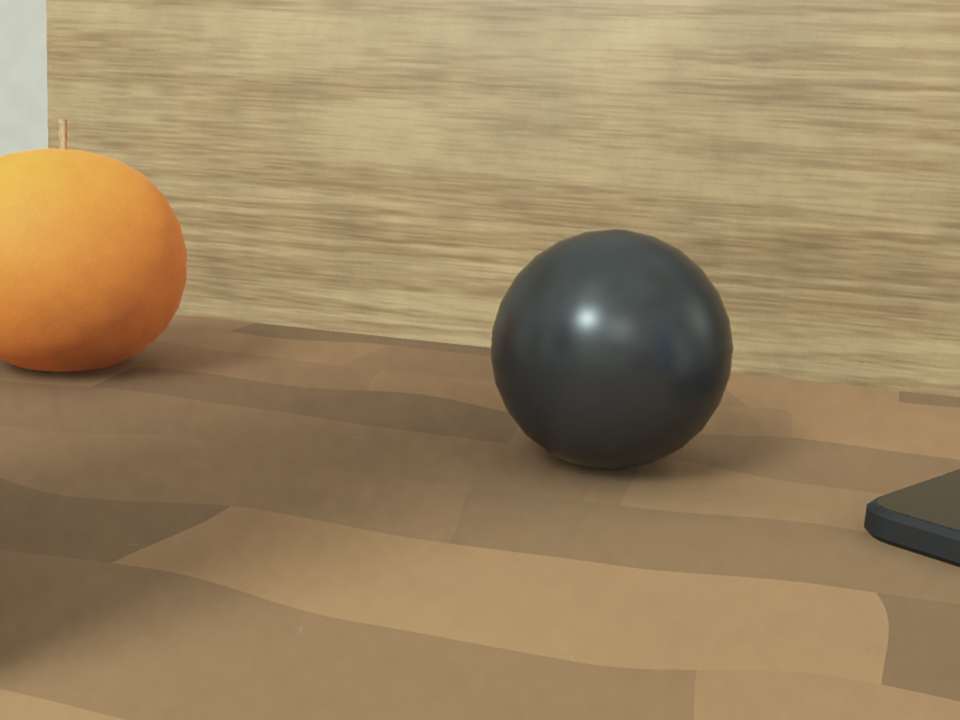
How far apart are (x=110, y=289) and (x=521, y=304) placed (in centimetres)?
14.7

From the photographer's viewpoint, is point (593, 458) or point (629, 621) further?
point (593, 458)

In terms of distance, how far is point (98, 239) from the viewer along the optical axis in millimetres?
349

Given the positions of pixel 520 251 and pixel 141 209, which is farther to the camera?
pixel 520 251

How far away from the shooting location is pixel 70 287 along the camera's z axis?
0.35 metres

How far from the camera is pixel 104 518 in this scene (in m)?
0.24

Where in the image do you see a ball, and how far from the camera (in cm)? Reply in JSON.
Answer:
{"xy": [611, 349], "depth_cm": 27.0}

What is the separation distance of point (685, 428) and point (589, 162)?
332mm

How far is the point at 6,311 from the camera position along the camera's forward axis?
346mm

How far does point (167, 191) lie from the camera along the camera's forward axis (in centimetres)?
65.5

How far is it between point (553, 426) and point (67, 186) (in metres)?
0.18

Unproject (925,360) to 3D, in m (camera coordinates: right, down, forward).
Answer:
(0.233, 0.000, 0.567)

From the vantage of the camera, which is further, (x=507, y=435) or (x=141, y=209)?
(x=141, y=209)

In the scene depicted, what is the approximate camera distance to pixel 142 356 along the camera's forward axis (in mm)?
418

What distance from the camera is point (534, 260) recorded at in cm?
29.6

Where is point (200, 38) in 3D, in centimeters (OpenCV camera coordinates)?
(-16.3, -18.8, 63.4)

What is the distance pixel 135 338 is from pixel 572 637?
22.7 centimetres

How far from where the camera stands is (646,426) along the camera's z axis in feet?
0.91
